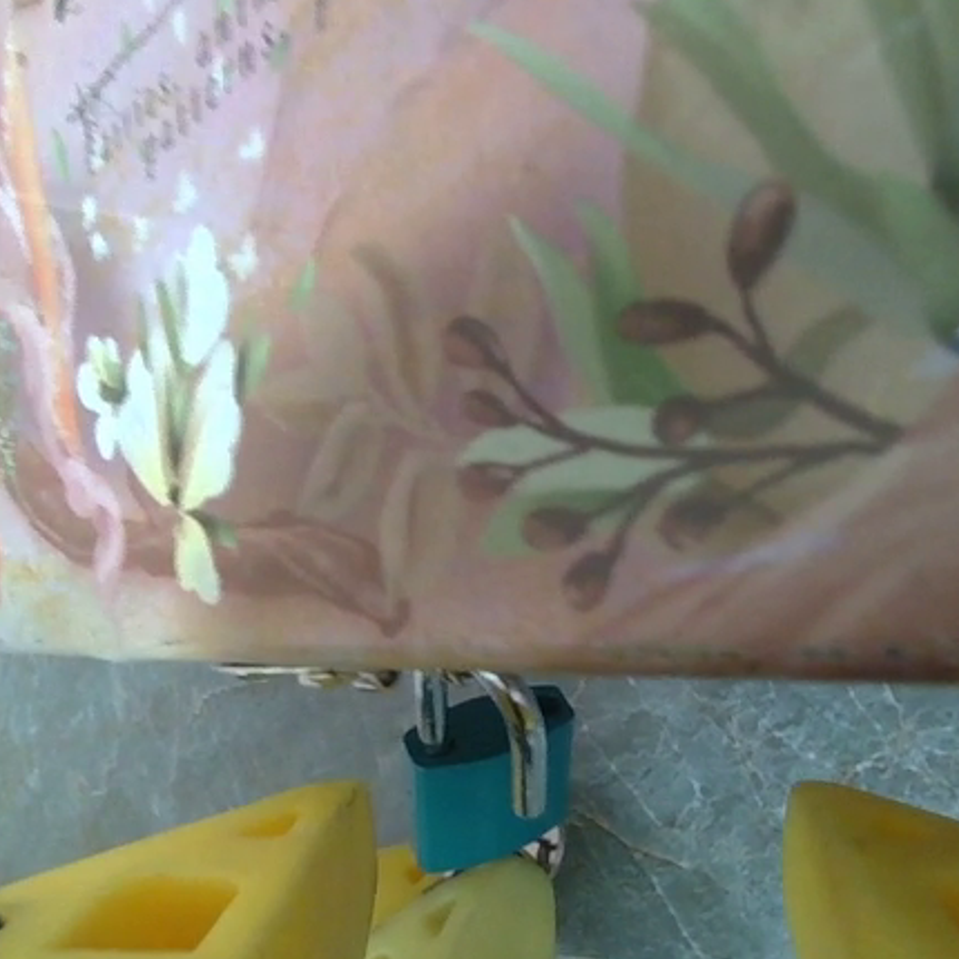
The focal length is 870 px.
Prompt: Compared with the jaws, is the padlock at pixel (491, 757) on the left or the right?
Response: Left.

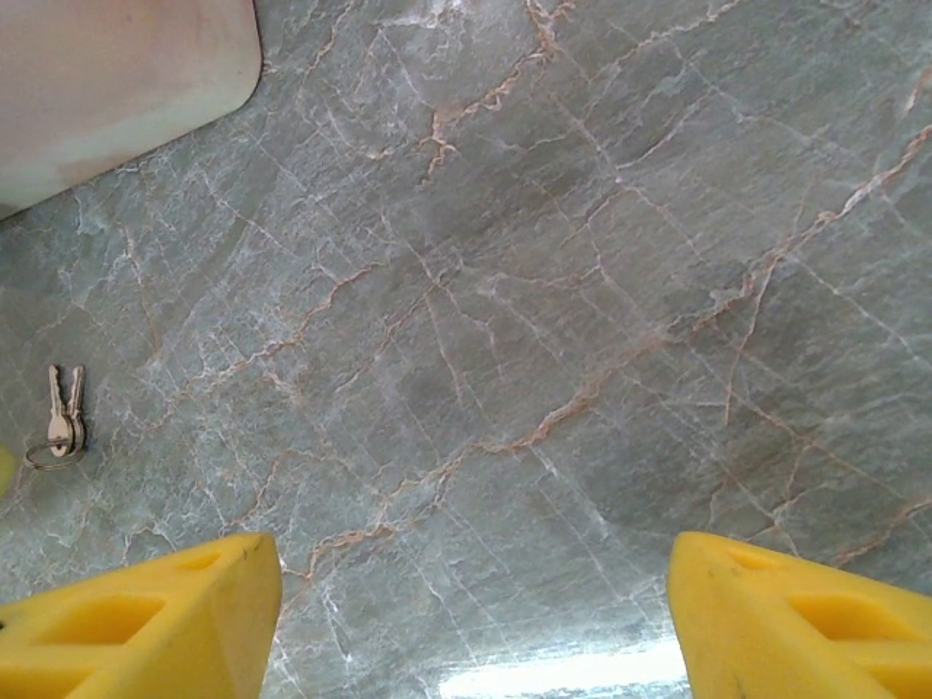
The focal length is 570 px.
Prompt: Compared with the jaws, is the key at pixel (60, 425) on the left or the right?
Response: Left.

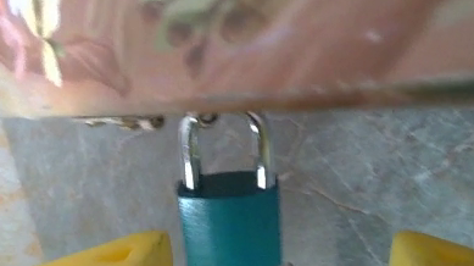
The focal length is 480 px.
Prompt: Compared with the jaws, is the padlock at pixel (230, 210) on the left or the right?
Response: Left.

